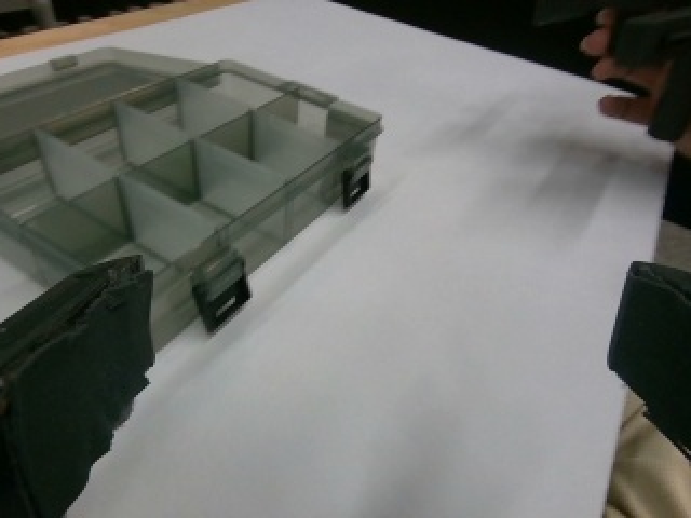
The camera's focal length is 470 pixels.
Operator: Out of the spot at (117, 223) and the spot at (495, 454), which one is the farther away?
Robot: The spot at (117, 223) lies farther out.
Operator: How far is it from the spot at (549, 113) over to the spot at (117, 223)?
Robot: Estimated: 38.3 centimetres.
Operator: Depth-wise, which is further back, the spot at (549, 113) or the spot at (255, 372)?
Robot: The spot at (549, 113) is further.
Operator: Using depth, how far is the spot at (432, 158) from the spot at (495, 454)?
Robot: Straight line: 22.2 centimetres.
